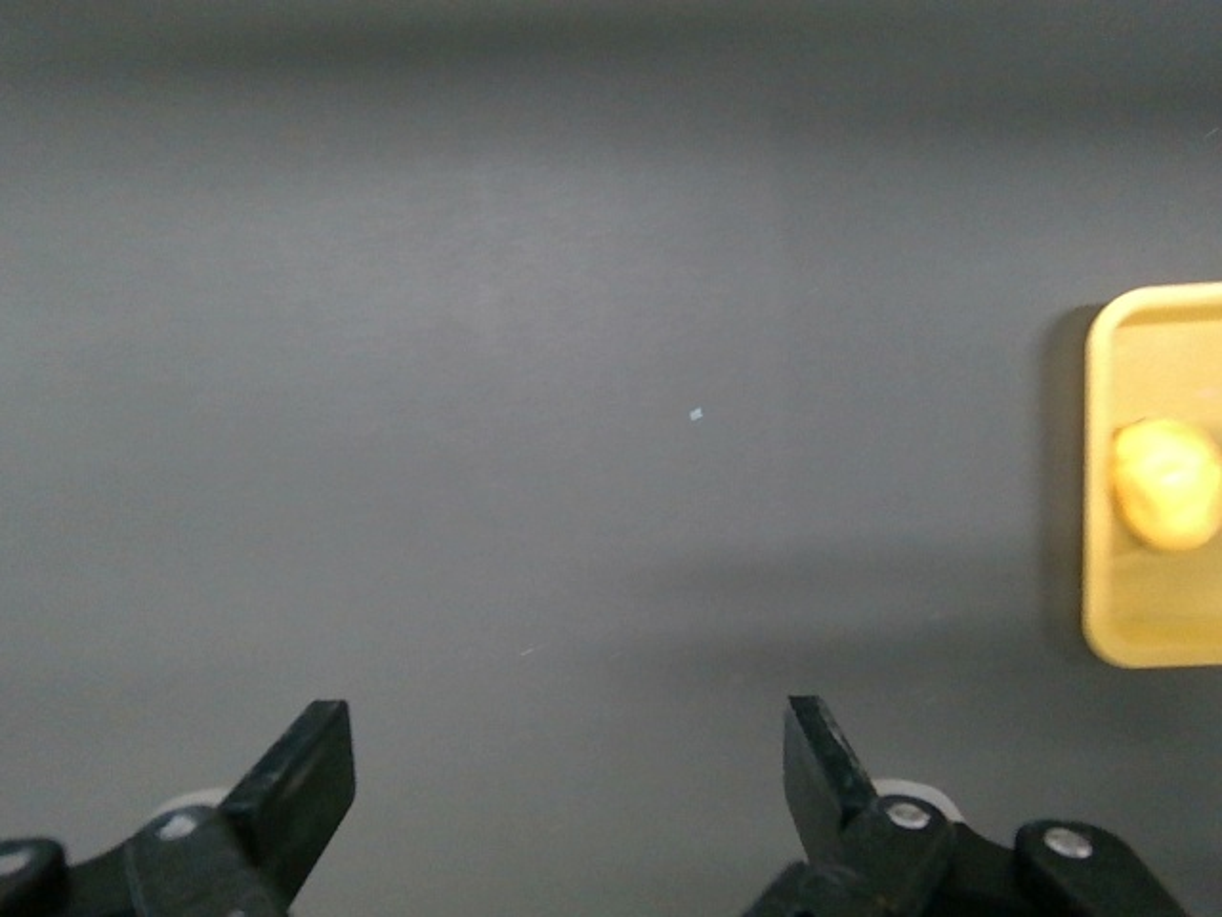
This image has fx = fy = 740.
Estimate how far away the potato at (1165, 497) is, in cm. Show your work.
Physical size ~ 9.0 cm
Opposite edges: (1165, 419), (1165, 551)
Apparent size = 551 - 419 = 132 px
Depth = focal length * physical size / apparent size = 740 * 9.0 / 132 = 50.5 cm
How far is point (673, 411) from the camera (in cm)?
54.0
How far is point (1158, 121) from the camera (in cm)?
50.6
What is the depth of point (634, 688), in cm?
56.1
